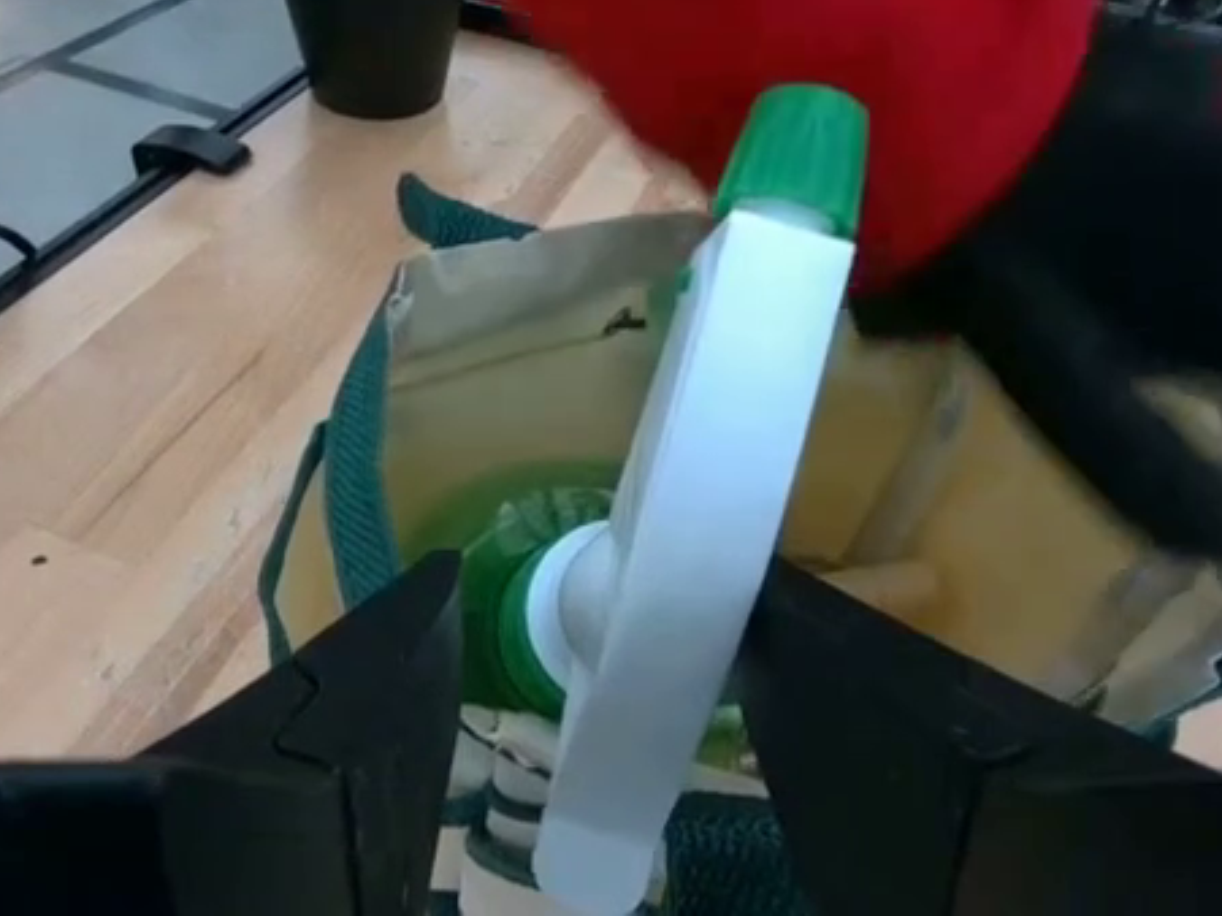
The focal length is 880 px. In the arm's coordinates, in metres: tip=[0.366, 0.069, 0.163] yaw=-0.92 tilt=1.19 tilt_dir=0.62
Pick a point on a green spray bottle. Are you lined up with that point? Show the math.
Green spray bottle: at (703, 483)
Spot straight below the gripper: (587, 582)
Error right in the image ~ 0.008 m
Error up in the image ~ -0.006 m, ignoring height (the point only appears above the landing spot because of the viewpoint)
Image right, in the arm's axes = (cos(yaw), sin(yaw)) = (cos(-0.92), sin(-0.92)) = (0.606, -0.796)
Image up, in the arm's axes = (-sin(yaw), cos(yaw)) = (0.796, 0.606)
Move = error right * image right + error up * image up = 0.008 * (0.606, -0.796) + (-0.006) * (0.796, 0.606) = (0.000, -0.010) m
Goal = tip + move = (0.366, 0.069) + (0.000, -0.010) = (0.366, 0.059) m
Distance to move = sqrt(0.000**2 + (-0.010)**2) = 0.010 m
Lined up (within 0.02 m)? 0.010 < 0.02, so yes
